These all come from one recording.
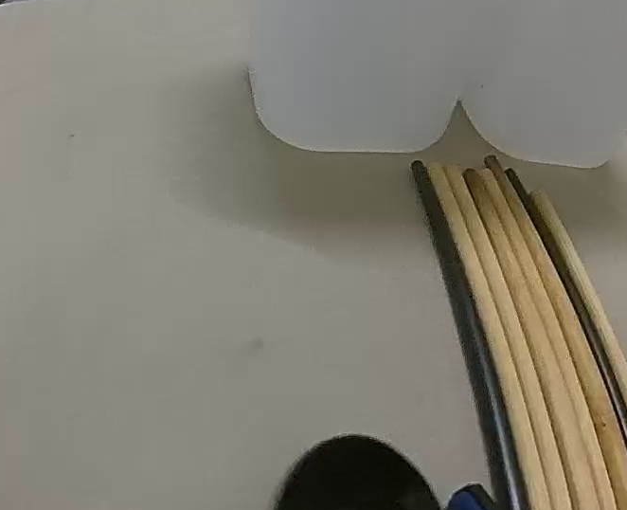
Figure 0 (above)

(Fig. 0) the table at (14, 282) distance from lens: 138mm.
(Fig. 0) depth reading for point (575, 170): 203mm.
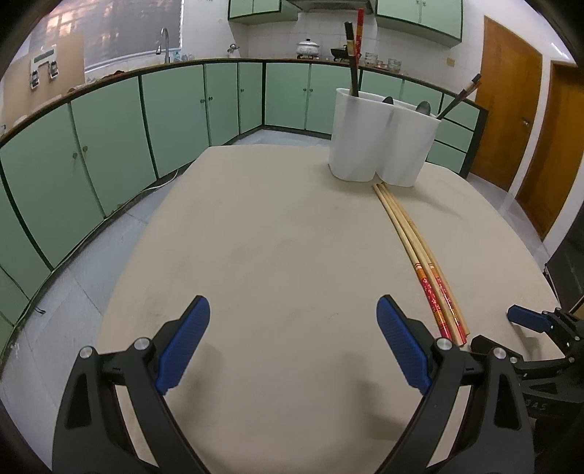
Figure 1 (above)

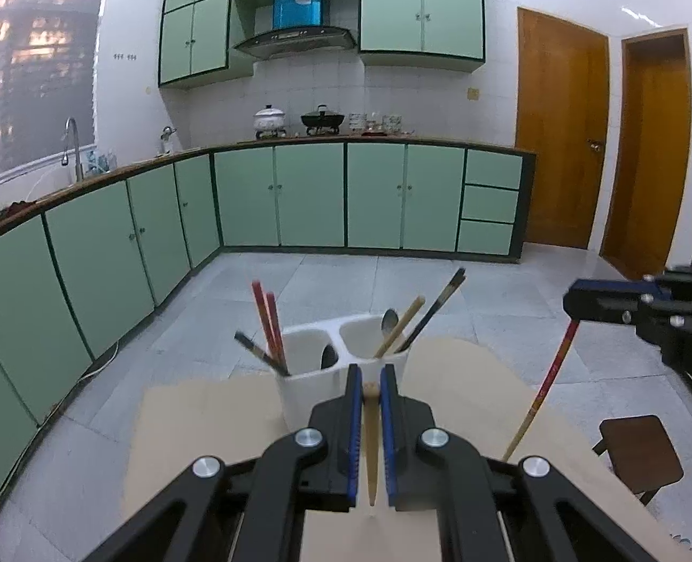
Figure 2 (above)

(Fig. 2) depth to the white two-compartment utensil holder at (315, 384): 312mm.
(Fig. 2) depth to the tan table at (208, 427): 376mm.
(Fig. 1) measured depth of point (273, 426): 97mm.
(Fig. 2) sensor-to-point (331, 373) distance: 311mm.
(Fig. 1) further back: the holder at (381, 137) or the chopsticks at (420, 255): The holder.
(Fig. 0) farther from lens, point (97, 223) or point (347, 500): Point (97, 223).
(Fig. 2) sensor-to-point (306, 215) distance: 2143mm.
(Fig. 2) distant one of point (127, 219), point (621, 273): Point (621, 273).
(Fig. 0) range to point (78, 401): 119mm.
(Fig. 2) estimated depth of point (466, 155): 1788mm.
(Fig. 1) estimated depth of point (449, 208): 281mm.
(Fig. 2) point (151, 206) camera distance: 1470mm.
